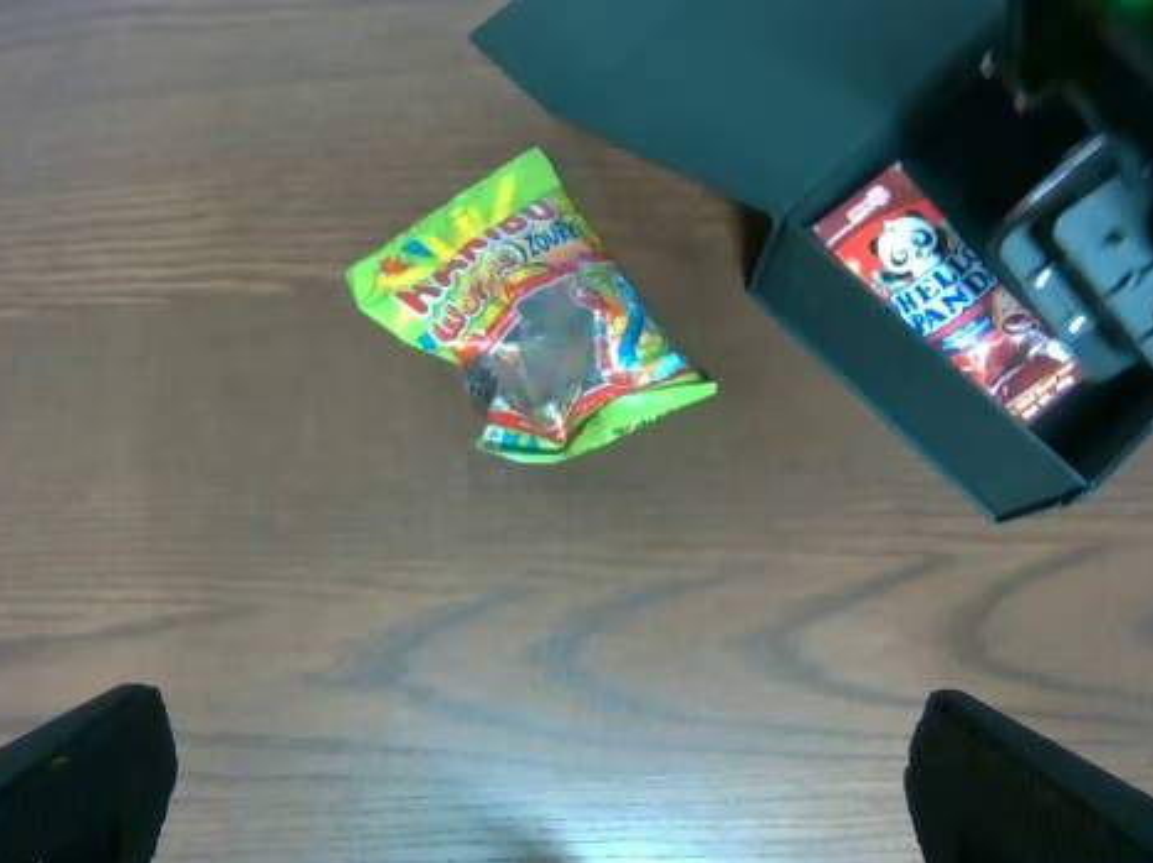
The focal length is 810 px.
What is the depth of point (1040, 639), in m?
0.401
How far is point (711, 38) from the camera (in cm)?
49.1
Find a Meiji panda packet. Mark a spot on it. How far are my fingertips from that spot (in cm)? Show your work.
Where the fingertips would meet: pixel (525, 729), depth ~ 9.5 cm
Meiji panda packet: pixel (887, 233), depth ~ 39.5 cm
Ahead = object depth - fingertip depth = 39.5 - 9.5 = 30.0 cm
Right of the fingertips ~ 17.5 cm
Down from the fingertips ~ -13.8 cm
Distance = sqrt(ahead**2 + right**2 + down**2) = sqrt(30.0**2 + 17.5**2 + (-13.8)**2) = 37.4 cm
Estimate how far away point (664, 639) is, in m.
0.412
